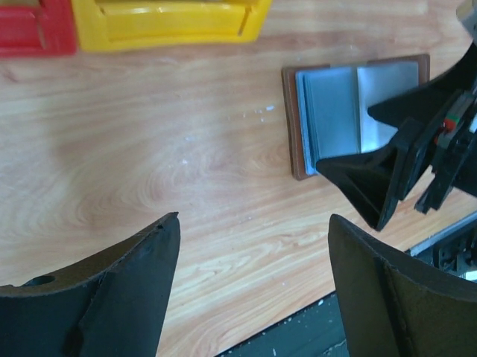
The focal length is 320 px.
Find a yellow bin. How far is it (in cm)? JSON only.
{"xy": [119, 24], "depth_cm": 17.9}
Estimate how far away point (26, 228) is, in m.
0.207
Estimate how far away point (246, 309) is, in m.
0.305
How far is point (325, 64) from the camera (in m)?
0.310
